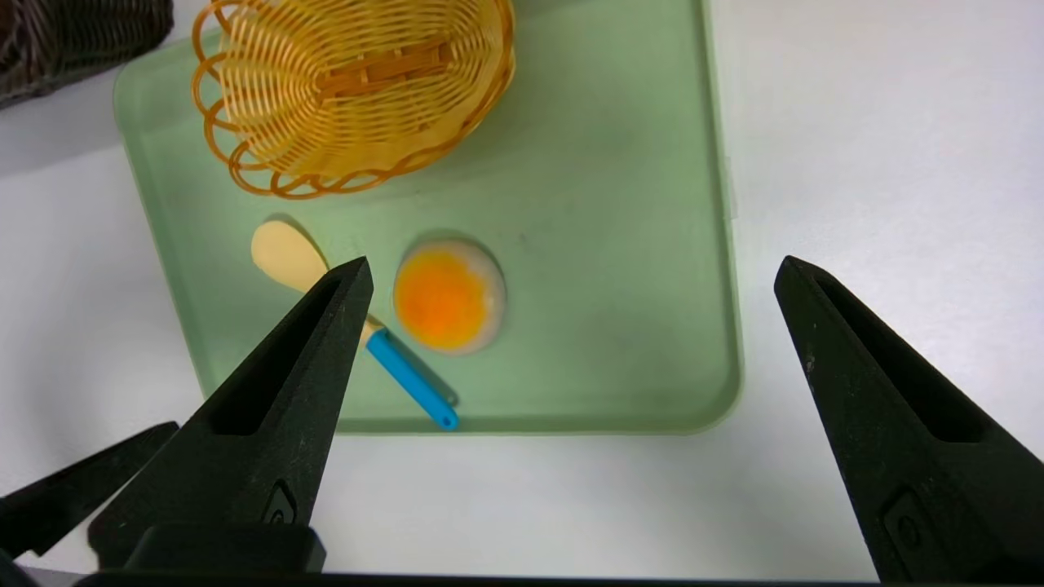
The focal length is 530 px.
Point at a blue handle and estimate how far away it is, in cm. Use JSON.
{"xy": [418, 388], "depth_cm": 32.4}
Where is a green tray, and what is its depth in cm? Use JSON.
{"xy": [577, 184], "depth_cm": 28.1}
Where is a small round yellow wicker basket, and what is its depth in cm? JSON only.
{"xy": [364, 80], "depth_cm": 28.9}
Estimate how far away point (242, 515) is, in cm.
6.4
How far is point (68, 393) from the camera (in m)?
0.480
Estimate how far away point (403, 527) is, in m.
0.386
